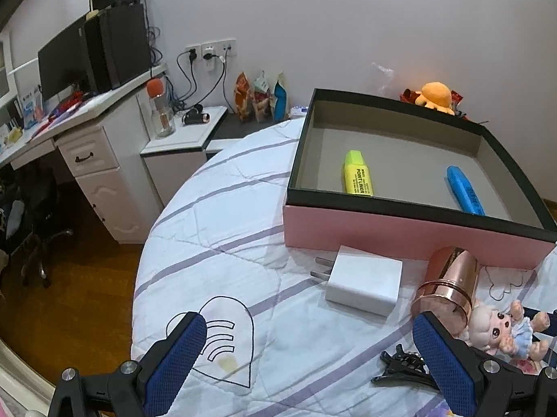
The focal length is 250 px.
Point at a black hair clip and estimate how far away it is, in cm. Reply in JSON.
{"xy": [403, 368], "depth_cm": 13.8}
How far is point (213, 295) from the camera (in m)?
0.17
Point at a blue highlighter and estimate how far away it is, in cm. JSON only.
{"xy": [465, 190], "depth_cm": 24.1}
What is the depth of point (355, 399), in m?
0.13
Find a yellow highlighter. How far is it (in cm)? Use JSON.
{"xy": [357, 174], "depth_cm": 24.3}
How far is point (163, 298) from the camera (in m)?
0.17
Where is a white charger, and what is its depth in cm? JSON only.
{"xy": [364, 281], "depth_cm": 16.7}
